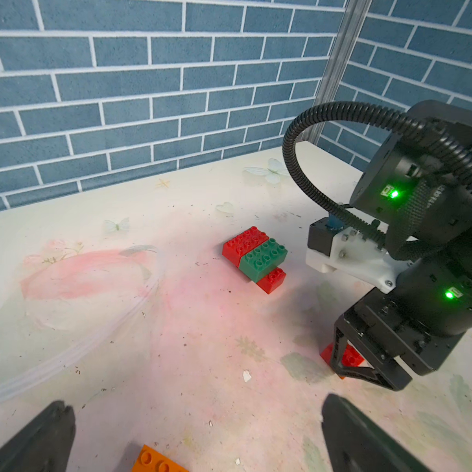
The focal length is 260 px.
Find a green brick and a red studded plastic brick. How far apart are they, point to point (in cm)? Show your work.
Green brick: at (267, 256), depth ≈ 34.9 cm
Red studded plastic brick: at (246, 241), depth ≈ 36.6 cm
Gap in the image plane ≈ 3.1 cm
Depth gap = 36.6 - 34.9 = 1.7 cm
Distance = √(gap in the image plane² + depth gap²) = √(3.1² + 1.7²) = 3.5 cm
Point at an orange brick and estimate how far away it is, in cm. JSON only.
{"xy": [149, 458], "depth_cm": 21.5}
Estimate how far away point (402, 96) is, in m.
0.558
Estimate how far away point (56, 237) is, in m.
0.395
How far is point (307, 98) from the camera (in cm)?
66.5
